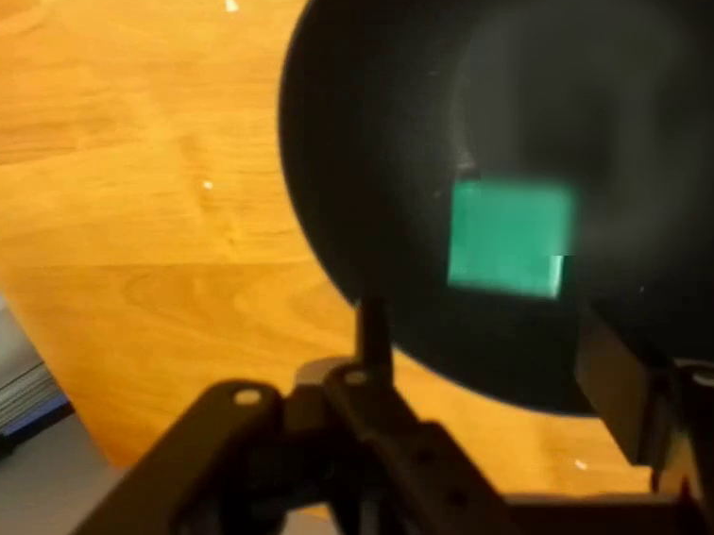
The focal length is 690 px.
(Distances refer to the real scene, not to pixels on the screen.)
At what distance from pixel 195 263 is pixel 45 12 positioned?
0.508ft

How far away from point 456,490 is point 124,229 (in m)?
0.39

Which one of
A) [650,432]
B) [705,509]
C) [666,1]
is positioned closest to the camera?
[705,509]

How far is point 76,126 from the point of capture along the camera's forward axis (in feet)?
1.33

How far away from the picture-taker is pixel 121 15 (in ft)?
1.12

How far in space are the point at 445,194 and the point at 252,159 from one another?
11.2 cm

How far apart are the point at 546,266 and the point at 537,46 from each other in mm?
87

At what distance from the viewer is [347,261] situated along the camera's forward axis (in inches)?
11.42

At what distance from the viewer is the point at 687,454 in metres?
0.10

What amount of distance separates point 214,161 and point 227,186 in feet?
0.05

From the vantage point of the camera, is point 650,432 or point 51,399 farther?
point 51,399

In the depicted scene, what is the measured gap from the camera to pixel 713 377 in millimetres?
122

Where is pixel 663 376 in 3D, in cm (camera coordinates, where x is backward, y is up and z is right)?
(-12.4, -2.0, 5.6)

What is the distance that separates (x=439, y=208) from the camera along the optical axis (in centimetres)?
29.3

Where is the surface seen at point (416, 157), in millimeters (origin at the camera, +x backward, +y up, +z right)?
(-284, 45, 24)

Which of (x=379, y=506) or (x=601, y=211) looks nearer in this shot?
(x=379, y=506)

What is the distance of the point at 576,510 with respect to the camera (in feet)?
0.30

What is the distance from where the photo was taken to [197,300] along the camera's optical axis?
0.44 metres

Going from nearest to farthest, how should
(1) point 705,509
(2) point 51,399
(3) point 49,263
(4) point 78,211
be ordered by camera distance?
(1) point 705,509 < (4) point 78,211 < (3) point 49,263 < (2) point 51,399

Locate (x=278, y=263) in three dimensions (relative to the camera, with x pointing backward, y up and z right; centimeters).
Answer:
(-38.7, 0.2, -4.4)

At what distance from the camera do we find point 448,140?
0.924 feet

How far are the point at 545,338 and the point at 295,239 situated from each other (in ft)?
0.48
